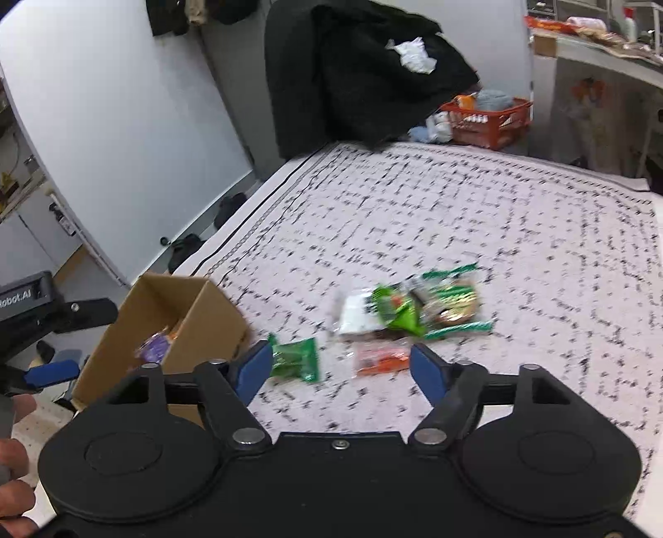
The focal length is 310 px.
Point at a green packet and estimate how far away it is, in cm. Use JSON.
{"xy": [295, 359], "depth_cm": 28.5}
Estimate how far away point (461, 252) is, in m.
0.34
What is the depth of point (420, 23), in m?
0.53
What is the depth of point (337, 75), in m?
0.47
